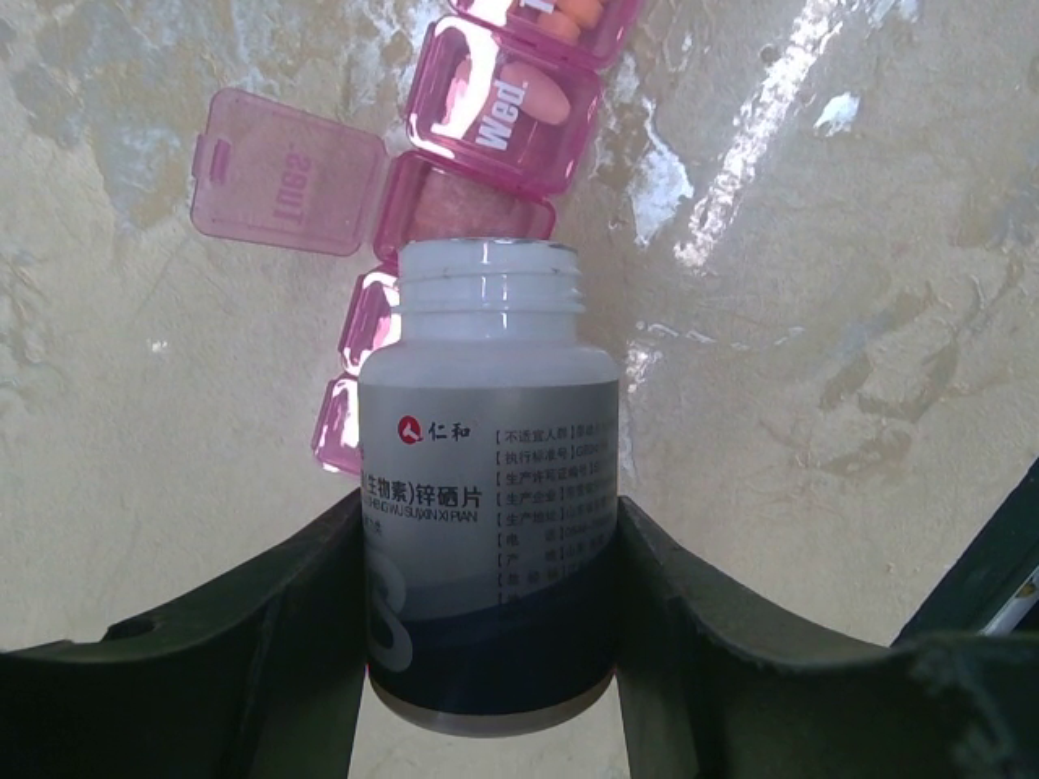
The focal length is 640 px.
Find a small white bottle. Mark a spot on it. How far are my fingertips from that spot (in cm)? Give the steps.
Where the fingertips would meet: at (494, 499), depth ≈ 14.8 cm
Small white bottle: at (489, 413), depth ≈ 10.3 cm
Ahead = object depth - fingertip depth = 10.3 - 14.8 = -4.5 cm
Right of the fingertips ≈ 0.2 cm
Down from the fingertips ≈ -2.1 cm
Straight-line distance = √(ahead² + right² + down²) = √((-4.5)² + 0.2² + (-2.1)²) = 5.0 cm
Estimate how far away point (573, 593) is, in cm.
11.1
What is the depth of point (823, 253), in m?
0.168
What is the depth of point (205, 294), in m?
0.175
